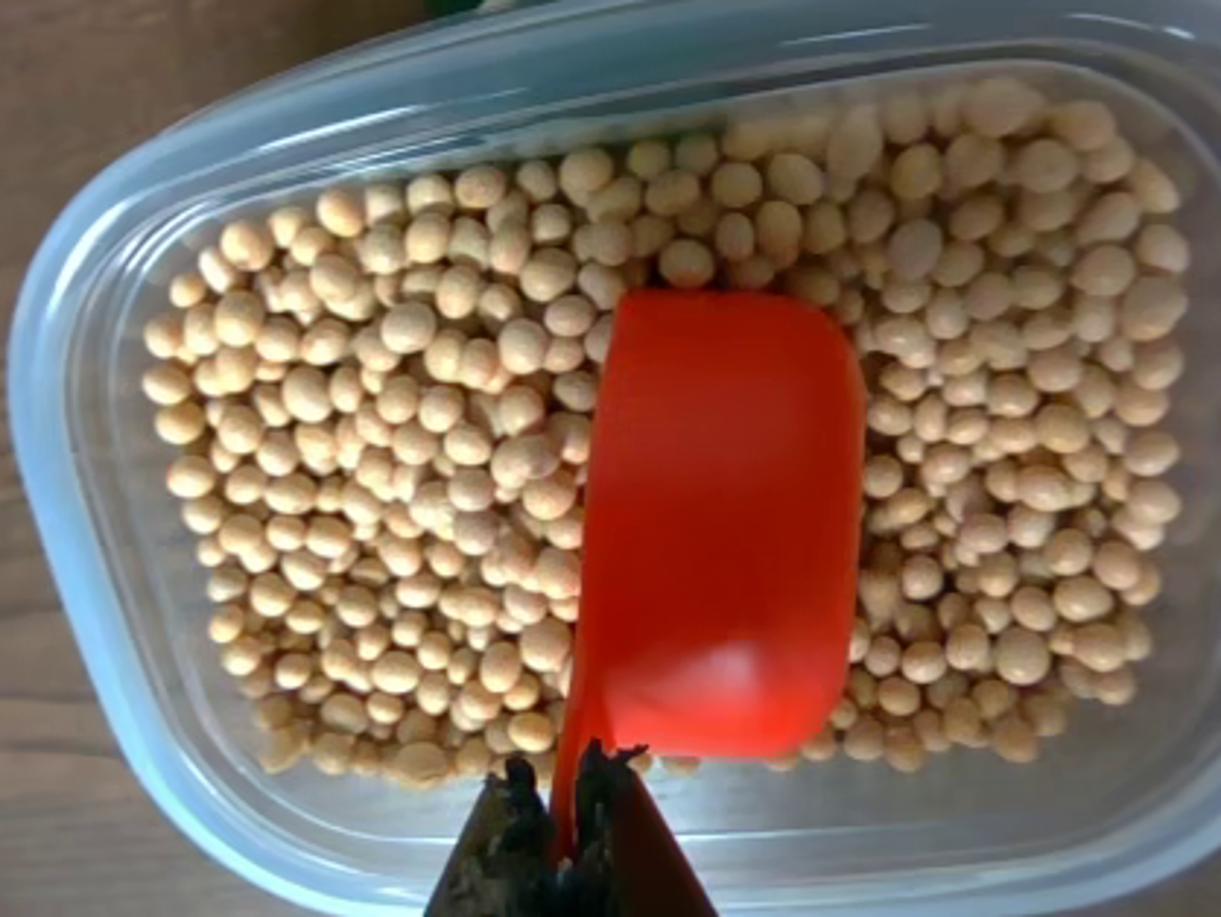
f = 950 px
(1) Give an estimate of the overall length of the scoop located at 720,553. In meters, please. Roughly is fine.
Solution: About 0.05 meters.
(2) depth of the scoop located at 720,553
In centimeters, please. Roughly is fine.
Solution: 10 centimeters, roughly.
